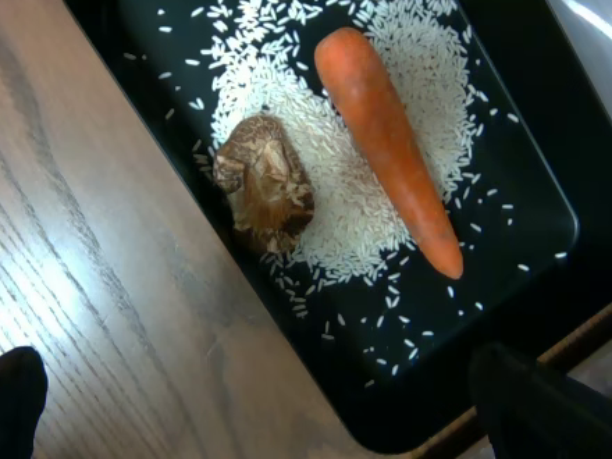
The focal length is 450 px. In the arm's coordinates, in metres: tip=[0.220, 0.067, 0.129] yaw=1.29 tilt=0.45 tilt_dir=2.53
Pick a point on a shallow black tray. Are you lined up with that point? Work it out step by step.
Shallow black tray: at (557, 166)
Spot straight below the gripper: (215, 264)
Gap right in the image: about 0.191 m
Gap up in the image: about 0.054 m
Image right, in the arm's axes = (cos(yaw), sin(yaw)) = (cos(1.29), sin(1.29)) = (0.277, 0.961)
Image up, in the arm's axes = (-sin(yaw), cos(yaw)) = (-0.961, 0.277)
Move = gap right * image right + gap up * image up = 0.191 * (0.277, 0.961) + 0.054 * (-0.961, 0.277) = (0.001, 0.199) m
Target = tip + move = (0.220, 0.067) + (0.001, 0.199) = (0.221, 0.266) m
Length of the move = sqrt(0.001^2 + 0.199^2) = 0.199 m
Lined up (within 0.02 m)? 0.199 >= 0.02, so no
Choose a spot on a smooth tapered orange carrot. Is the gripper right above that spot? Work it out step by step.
Smooth tapered orange carrot: at (353, 74)
Spot straight below the gripper: (215, 264)
Gap right in the image: about 0.062 m
Gap up in the image: about 0.093 m
Image right, in the arm's axes = (cos(yaw), sin(yaw)) = (cos(1.29), sin(1.29)) = (0.277, 0.961)
Image up, in the arm's axes = (-sin(yaw), cos(yaw)) = (-0.961, 0.277)
Move = gap right * image right + gap up * image up = 0.062 * (0.277, 0.961) + 0.093 * (-0.961, 0.277) = (-0.072, 0.085) m
Target = tip + move = (0.220, 0.067) + (-0.072, 0.085) = (0.148, 0.152) m
Length of the move = sqrt((-0.072)^2 + 0.085^2) = 0.111 m
Lined up (within 0.02 m)? 0.111 >= 0.02, so no
